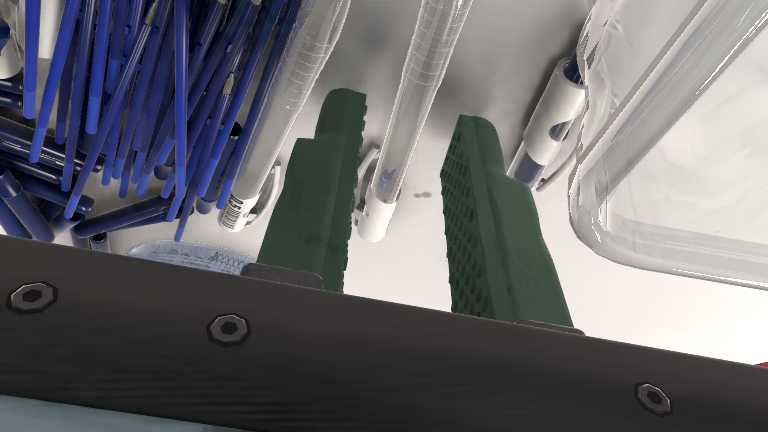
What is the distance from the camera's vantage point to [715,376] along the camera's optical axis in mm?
70

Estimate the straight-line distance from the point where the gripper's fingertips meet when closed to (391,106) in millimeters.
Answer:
11

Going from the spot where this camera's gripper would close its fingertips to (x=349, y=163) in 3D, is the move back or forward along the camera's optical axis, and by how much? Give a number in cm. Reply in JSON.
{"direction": "back", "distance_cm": 3.6}

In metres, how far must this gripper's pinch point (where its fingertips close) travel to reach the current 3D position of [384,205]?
0.04

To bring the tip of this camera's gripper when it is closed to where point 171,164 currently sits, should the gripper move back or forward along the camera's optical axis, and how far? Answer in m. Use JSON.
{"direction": "forward", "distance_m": 0.032}

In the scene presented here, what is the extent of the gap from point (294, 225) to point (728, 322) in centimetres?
24.7

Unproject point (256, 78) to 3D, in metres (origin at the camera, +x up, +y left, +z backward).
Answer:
(0.039, 0.036, -0.152)

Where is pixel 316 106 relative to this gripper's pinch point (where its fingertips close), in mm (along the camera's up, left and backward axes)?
(10, 26, -9)

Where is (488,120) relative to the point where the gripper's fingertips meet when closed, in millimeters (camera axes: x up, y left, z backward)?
(5, -24, -6)

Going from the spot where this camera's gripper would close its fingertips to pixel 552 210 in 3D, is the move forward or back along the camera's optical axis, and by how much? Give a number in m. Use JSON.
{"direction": "forward", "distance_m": 0.042}

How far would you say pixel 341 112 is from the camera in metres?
0.13

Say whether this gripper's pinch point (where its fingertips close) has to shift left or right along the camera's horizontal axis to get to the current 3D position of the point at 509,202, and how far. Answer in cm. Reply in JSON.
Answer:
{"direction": "right", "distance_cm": 2.1}

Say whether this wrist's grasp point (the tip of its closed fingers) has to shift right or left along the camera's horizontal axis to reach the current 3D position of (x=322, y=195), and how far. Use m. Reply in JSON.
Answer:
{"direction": "left", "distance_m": 0.018}

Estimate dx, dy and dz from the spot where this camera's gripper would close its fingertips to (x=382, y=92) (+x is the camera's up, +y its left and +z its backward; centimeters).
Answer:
(1.2, 0.6, -0.1)

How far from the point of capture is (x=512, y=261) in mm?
99

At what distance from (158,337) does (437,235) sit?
6.56 inches

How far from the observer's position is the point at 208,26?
0.409 feet

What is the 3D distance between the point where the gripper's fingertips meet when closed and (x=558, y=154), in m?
0.05

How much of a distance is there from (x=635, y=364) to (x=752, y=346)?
26.8 cm

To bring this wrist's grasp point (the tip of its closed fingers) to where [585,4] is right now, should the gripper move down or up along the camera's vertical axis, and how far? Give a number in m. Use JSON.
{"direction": "up", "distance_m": 0.024}
